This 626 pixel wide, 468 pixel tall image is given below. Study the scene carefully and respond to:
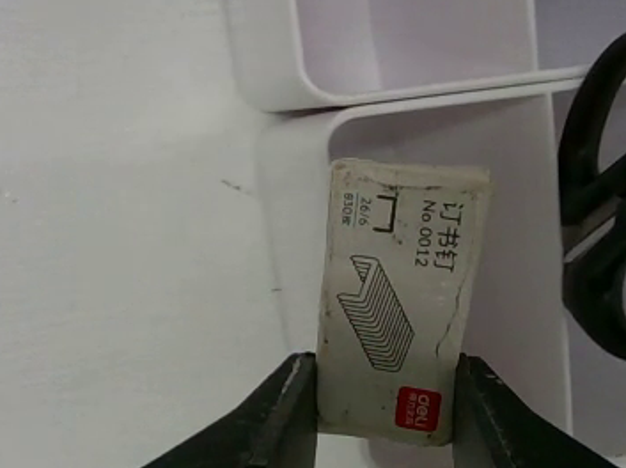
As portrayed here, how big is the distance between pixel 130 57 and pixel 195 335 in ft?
0.29

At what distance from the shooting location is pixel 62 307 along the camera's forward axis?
0.708ft

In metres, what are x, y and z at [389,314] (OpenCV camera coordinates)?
(0.015, 0.016, 0.135)

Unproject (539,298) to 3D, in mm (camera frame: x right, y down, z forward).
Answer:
(57, 16, 170)

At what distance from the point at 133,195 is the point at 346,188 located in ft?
0.33

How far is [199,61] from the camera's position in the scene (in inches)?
8.65

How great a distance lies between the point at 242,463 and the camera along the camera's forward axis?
8.7cm

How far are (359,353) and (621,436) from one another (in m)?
0.09

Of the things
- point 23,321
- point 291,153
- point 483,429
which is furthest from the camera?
point 23,321

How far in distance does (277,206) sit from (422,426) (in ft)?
0.33

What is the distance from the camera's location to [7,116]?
0.21m

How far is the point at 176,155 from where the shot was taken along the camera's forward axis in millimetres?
221

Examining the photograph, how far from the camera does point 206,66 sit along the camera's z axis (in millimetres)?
221

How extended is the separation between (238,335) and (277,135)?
2.73 inches

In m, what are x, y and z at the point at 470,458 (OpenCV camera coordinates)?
(0.026, 0.036, 0.110)

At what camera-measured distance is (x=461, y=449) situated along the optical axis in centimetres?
12.2

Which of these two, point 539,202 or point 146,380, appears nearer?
point 539,202

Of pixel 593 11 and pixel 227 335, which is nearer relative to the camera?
pixel 593 11

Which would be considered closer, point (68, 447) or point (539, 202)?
point (539, 202)

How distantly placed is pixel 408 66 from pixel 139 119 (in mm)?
82

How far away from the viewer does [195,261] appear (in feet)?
0.74

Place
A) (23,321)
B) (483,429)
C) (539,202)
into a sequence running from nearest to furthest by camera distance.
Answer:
(483,429), (539,202), (23,321)

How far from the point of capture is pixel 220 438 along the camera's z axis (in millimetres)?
97
